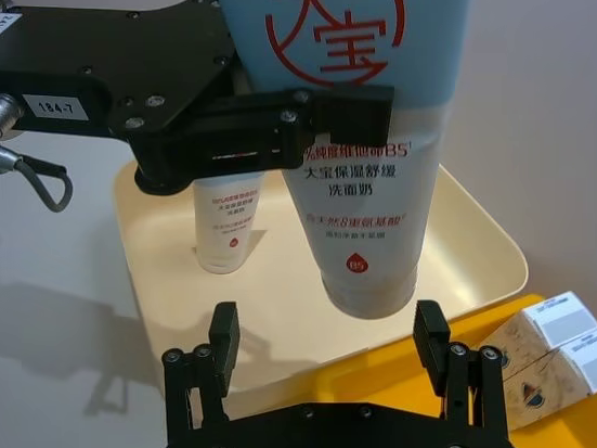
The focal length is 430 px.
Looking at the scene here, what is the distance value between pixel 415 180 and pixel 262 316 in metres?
0.279

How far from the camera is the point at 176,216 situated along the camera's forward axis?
0.450 meters

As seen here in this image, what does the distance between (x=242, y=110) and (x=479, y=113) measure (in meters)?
0.388

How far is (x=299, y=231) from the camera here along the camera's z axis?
1.571 feet

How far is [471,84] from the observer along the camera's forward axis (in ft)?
1.424

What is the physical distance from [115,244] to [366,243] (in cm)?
32.1

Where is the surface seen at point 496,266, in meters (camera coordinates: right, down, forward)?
(0.201, 0.043, 0.427)

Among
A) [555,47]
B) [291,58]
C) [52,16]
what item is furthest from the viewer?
[555,47]

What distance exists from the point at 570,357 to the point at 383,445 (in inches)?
10.06

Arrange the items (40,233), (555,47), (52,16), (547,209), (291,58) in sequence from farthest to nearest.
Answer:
(40,233), (547,209), (555,47), (52,16), (291,58)

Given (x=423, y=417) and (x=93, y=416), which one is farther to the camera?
(x=93, y=416)

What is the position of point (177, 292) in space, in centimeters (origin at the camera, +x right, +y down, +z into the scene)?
(-11.2, 6.3, 39.4)

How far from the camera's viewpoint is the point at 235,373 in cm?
35.1

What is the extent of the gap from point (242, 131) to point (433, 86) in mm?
55

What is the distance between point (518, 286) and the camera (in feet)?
1.252

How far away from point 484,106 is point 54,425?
18.25 inches

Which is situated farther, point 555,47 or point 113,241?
point 113,241

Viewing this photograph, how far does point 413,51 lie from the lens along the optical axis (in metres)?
0.110

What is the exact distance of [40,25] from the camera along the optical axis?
12.9 cm

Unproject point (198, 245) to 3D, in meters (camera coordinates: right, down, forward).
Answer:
(-0.093, 0.020, 0.399)

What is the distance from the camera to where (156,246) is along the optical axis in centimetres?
42.5

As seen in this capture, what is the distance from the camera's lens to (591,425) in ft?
1.150

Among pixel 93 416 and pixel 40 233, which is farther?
pixel 40 233
